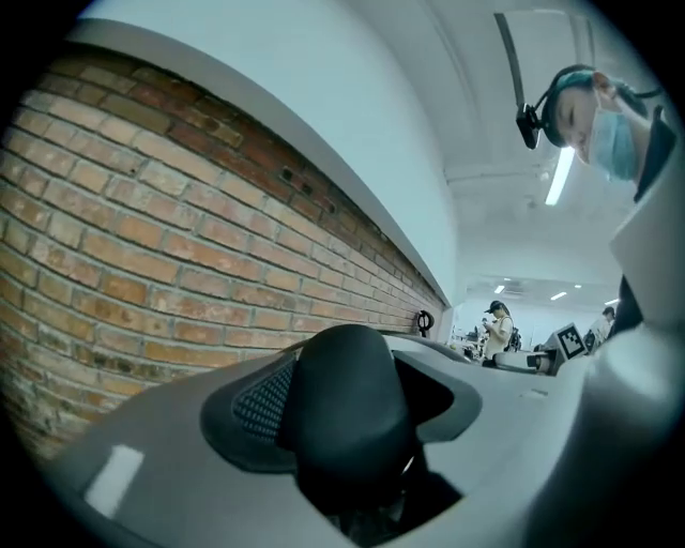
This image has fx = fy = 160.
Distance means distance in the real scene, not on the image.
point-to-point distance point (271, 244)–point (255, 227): 6.1 centimeters
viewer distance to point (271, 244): 40.4 centimeters
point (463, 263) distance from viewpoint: 268.5 centimeters
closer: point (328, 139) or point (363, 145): point (328, 139)
